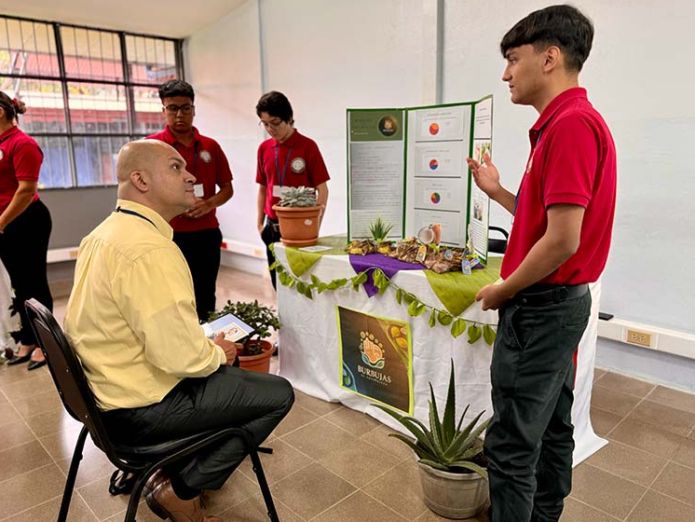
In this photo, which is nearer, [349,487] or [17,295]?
[349,487]

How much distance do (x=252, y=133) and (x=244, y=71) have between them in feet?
2.33

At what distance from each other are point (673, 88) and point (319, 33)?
315cm

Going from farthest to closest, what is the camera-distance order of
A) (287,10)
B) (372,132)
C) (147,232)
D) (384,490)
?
1. (287,10)
2. (372,132)
3. (384,490)
4. (147,232)

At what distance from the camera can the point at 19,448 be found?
8.11ft

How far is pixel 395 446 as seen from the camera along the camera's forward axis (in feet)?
7.83

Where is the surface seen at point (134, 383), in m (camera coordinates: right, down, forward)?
(-0.62, 0.36, 1.53)

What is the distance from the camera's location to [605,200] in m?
1.35

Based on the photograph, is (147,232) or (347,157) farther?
(347,157)

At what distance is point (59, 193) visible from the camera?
20.4 feet

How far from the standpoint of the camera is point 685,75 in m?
2.70

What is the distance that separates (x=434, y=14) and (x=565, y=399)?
311cm

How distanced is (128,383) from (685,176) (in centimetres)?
285

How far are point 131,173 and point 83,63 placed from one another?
5.72 m

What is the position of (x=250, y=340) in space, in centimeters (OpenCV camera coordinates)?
(-54, 44, 288)

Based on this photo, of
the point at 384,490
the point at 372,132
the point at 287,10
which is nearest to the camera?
the point at 384,490

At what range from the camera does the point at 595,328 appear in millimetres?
2095

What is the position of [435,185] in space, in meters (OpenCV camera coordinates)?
(0.42, -0.36, 2.48)

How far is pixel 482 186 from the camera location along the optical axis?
177 centimetres

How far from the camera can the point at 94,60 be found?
20.9 feet

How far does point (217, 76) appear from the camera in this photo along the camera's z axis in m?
6.47

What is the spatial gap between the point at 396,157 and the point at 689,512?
1.88 metres

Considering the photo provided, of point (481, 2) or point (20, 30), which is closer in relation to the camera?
point (481, 2)
